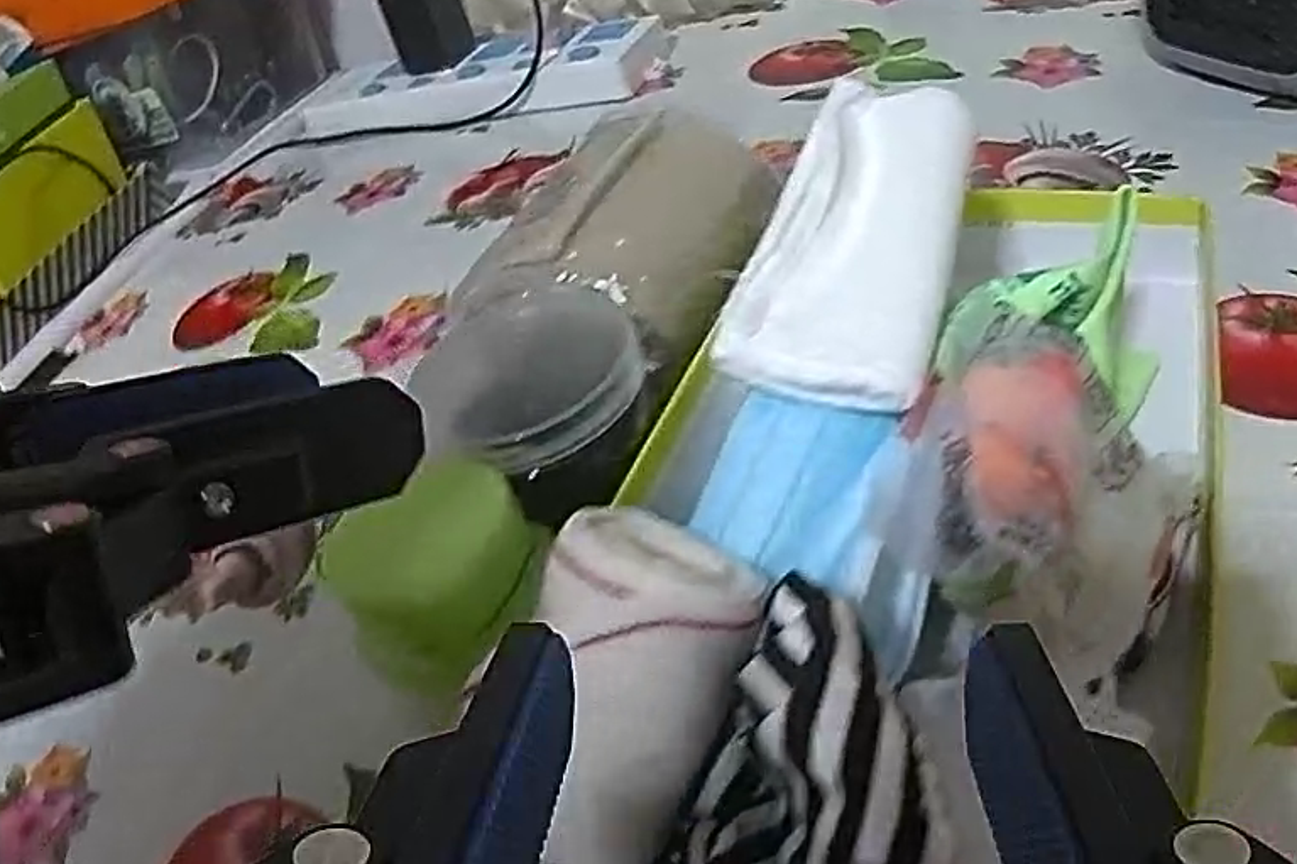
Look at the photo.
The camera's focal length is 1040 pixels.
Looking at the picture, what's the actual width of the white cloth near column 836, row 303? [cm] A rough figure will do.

5 centimetres

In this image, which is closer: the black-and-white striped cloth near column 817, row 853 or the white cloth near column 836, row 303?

the black-and-white striped cloth

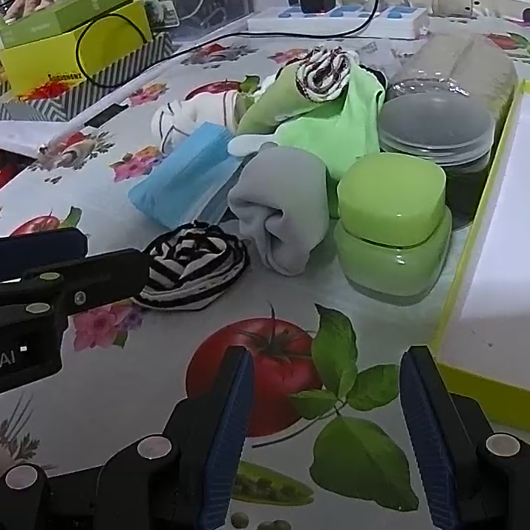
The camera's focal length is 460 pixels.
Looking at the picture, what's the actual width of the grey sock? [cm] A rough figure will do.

6 centimetres

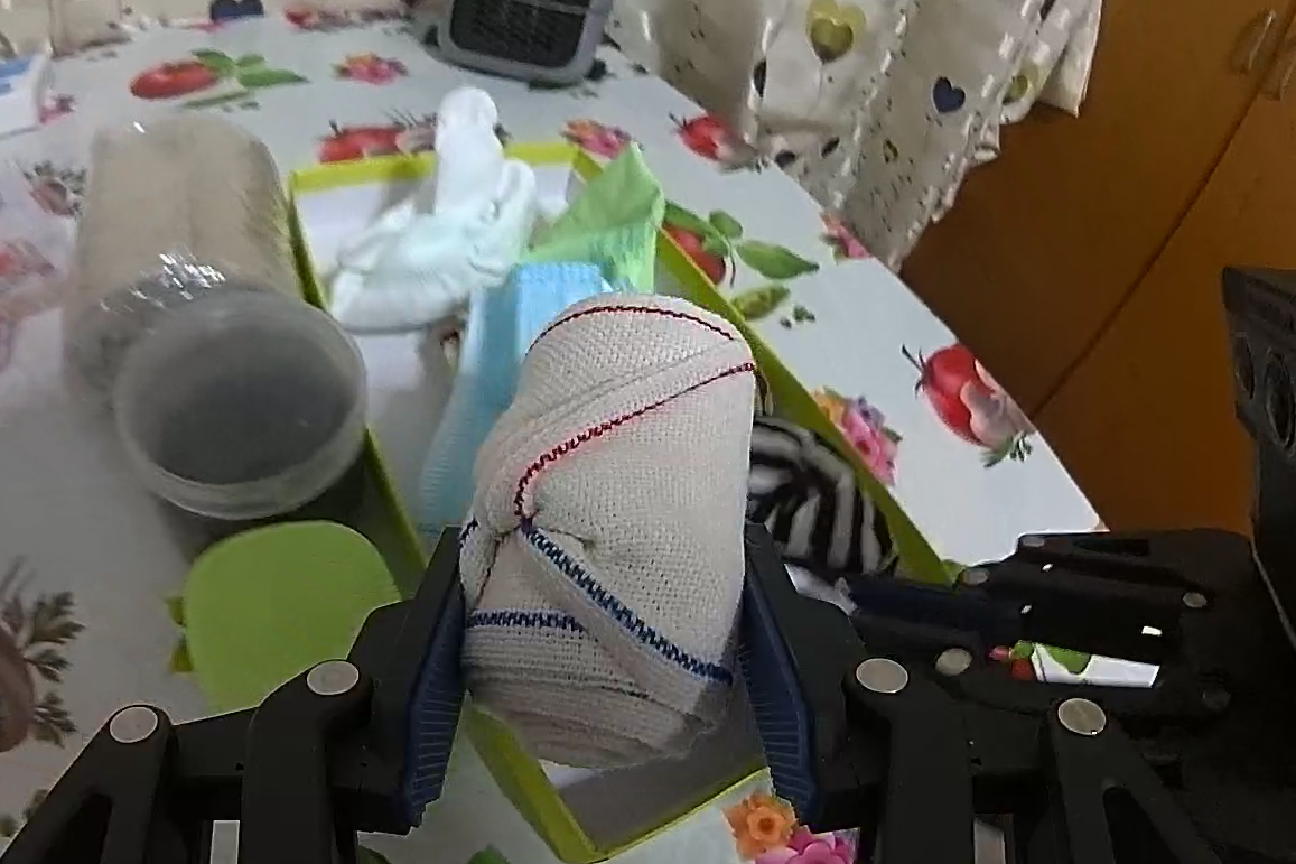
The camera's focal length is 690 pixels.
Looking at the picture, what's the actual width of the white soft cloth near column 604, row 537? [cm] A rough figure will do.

4 centimetres

